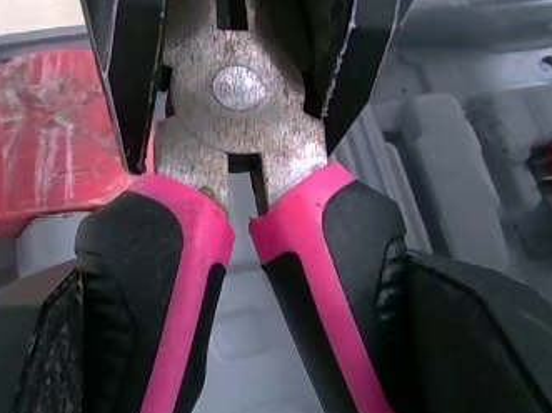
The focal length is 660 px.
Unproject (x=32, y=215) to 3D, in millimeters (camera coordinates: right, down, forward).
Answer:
(-69, 3, 182)

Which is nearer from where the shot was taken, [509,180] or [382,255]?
[382,255]

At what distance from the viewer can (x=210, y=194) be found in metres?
0.09

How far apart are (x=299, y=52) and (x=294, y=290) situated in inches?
1.56

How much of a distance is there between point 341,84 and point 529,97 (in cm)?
14.6

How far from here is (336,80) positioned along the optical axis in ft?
0.33

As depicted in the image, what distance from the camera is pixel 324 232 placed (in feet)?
0.29

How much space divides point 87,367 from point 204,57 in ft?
0.16

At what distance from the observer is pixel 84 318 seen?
0.269 feet

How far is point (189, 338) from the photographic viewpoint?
82 mm

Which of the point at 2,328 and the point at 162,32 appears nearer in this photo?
the point at 2,328

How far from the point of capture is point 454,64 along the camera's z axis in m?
0.24

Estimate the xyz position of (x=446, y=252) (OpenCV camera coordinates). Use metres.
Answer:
(0.049, 0.014, 0.202)

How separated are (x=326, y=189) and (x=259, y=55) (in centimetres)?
2.5

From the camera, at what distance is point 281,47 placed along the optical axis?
0.345 feet

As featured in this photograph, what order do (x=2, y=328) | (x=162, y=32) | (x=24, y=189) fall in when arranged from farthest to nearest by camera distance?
1. (x=24, y=189)
2. (x=162, y=32)
3. (x=2, y=328)

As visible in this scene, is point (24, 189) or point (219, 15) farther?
point (24, 189)

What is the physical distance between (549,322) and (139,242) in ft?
0.16

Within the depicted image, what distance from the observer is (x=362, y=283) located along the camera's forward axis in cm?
8.7

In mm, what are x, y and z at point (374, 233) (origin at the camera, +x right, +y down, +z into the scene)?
(13, 4, 91)

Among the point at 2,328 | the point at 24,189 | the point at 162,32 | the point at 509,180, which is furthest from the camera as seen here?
the point at 509,180

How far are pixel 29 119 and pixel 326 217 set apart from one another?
13.2cm

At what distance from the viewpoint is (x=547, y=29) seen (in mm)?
248
